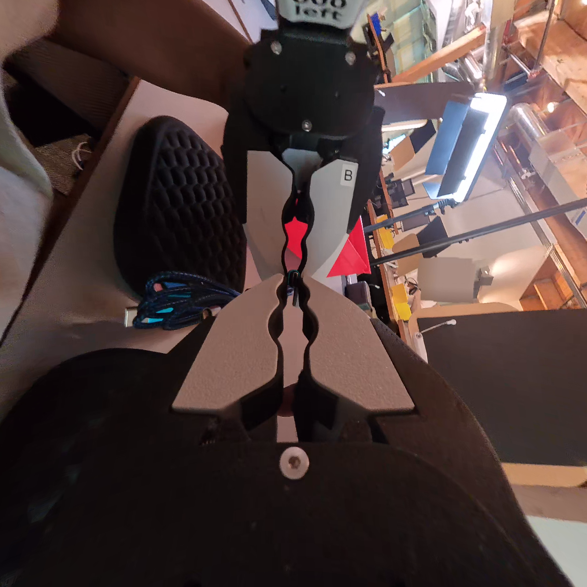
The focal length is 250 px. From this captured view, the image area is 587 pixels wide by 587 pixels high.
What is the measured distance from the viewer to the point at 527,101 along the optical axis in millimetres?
4092

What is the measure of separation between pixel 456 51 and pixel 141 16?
6.09m

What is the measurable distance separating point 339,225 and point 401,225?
11.086 ft

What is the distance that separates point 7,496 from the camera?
0.10m

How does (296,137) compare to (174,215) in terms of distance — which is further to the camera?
(174,215)

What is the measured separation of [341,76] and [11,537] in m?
0.25

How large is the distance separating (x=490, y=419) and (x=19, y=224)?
2.230ft

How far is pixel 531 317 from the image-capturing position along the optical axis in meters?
0.54

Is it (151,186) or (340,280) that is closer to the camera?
(151,186)

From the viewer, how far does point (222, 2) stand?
15.81 inches

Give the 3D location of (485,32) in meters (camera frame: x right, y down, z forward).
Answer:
(2.826, -3.837, 3.622)

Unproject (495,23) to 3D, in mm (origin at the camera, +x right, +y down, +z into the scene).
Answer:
(2834, -3777, 3451)

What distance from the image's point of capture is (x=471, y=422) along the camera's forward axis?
62 mm

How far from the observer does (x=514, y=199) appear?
4576 millimetres

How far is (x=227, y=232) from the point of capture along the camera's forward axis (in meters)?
0.25

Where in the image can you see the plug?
(293, 277)

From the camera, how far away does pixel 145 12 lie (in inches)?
6.56

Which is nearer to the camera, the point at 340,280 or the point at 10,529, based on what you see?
the point at 10,529
